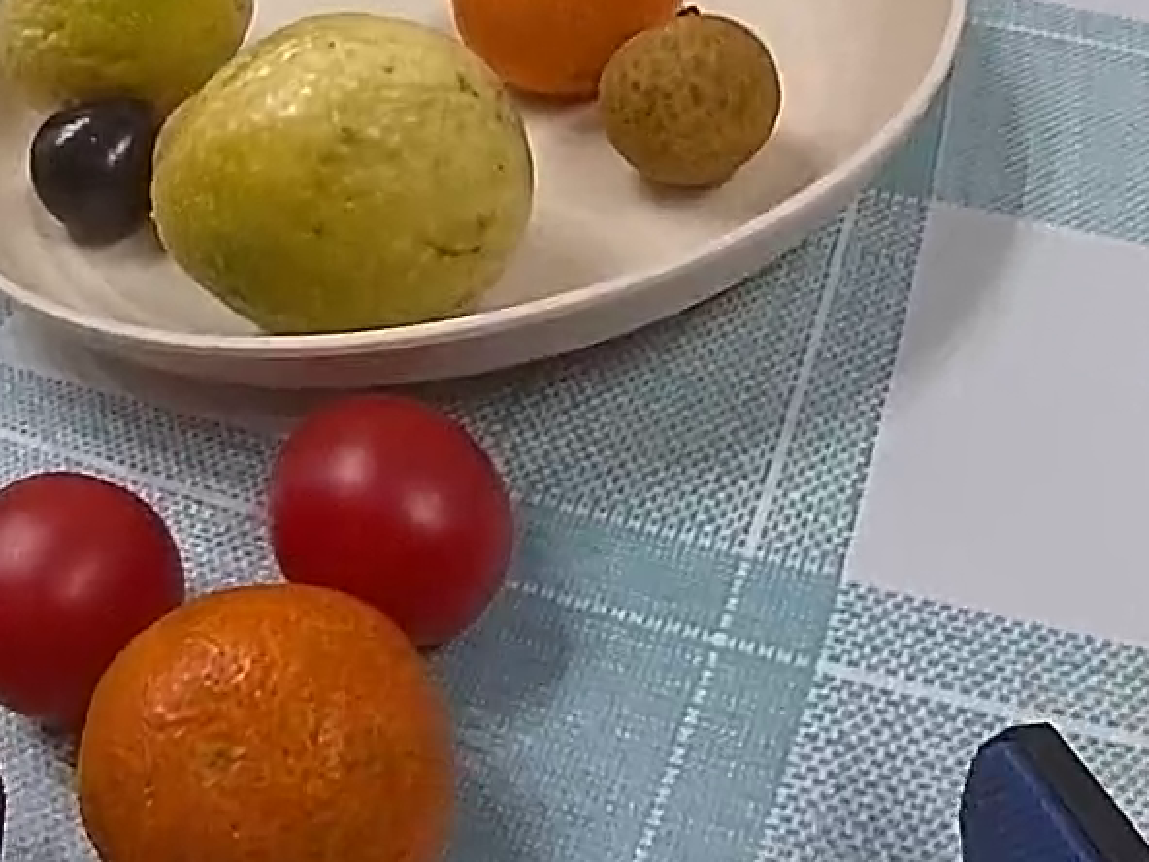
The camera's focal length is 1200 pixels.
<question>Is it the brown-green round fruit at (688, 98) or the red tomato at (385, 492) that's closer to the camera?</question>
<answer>The red tomato</answer>
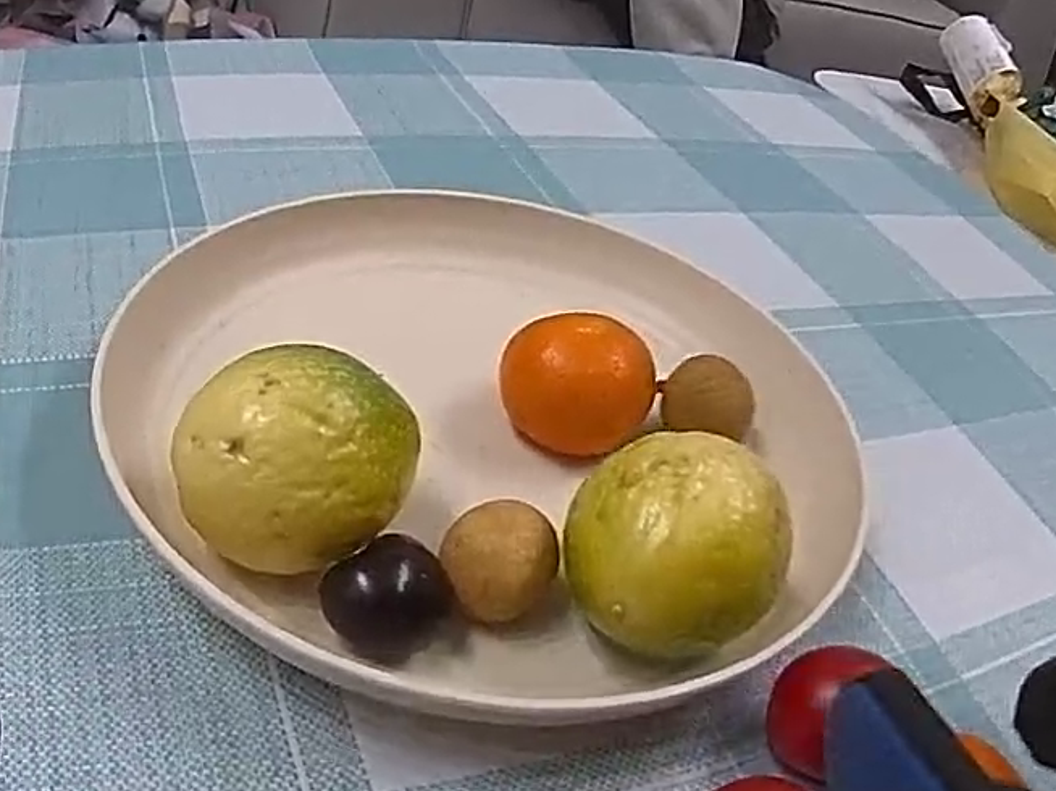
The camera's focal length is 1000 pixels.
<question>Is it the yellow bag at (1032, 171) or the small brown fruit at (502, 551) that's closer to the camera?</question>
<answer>The small brown fruit</answer>
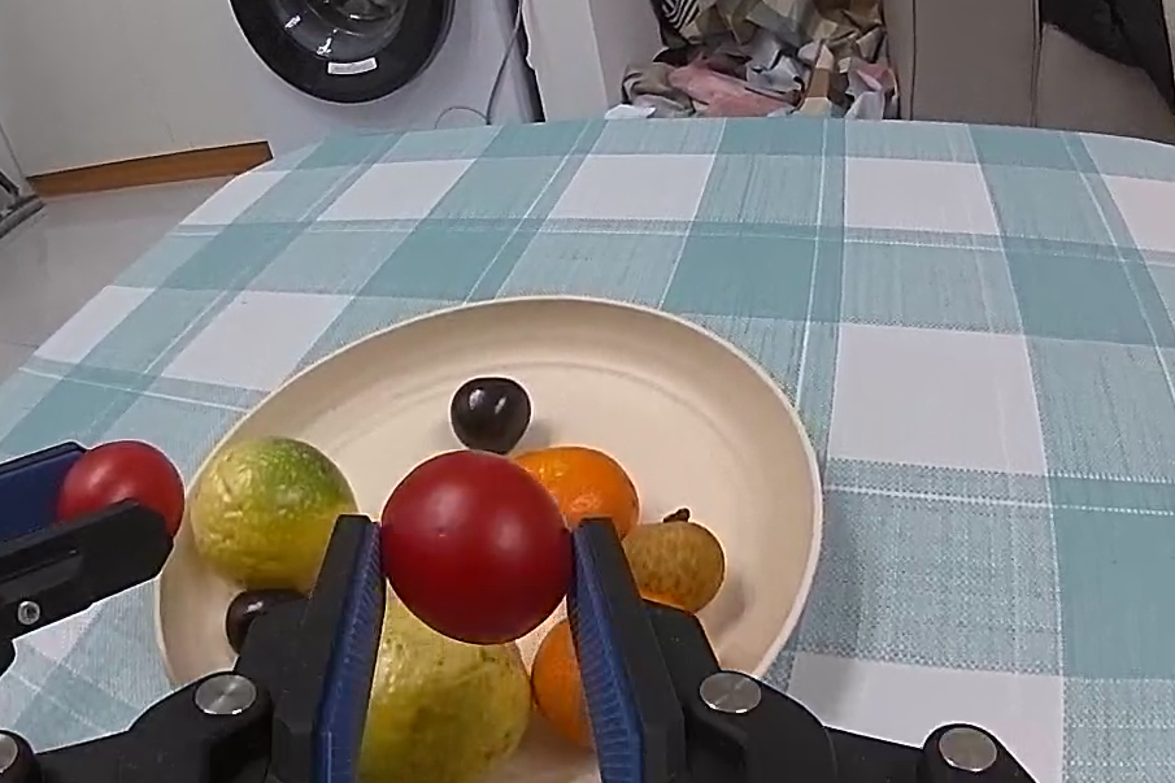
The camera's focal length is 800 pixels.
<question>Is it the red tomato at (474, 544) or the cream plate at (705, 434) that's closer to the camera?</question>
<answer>The red tomato</answer>
